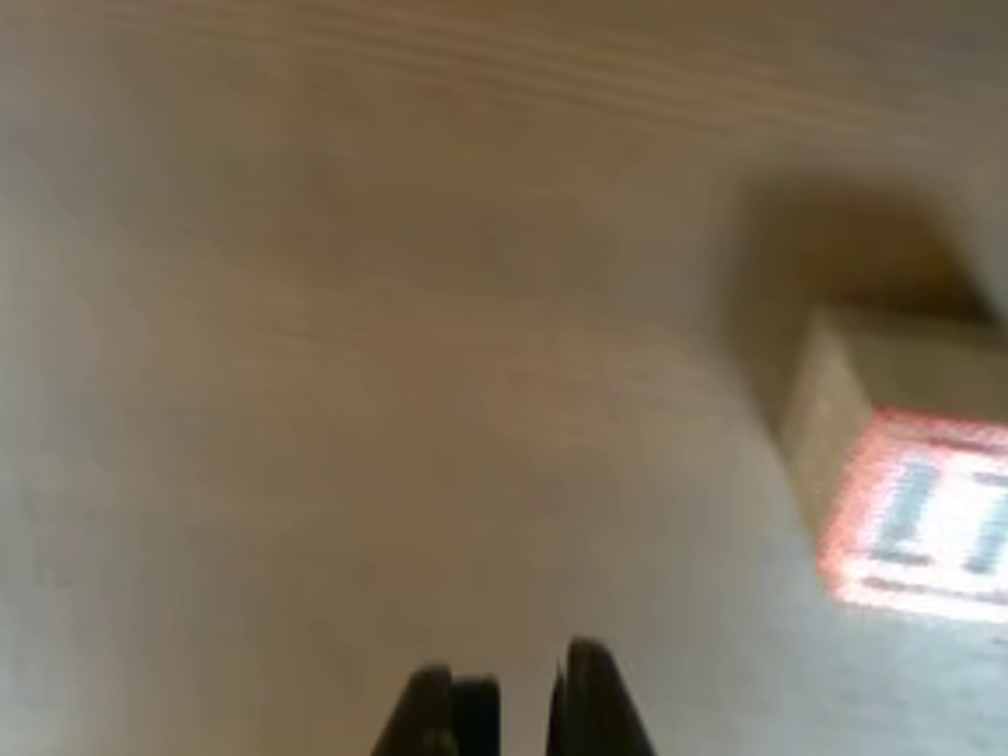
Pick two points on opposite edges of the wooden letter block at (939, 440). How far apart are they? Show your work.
Real size ~ 4.3 cm
Opposite edges: (915, 612), (955, 328)
Apparent size = sqrt((955 - 915)**2 + (612 - 328)**2) = 287 px
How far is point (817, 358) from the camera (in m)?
0.178
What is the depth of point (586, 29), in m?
0.160
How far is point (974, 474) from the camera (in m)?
0.157
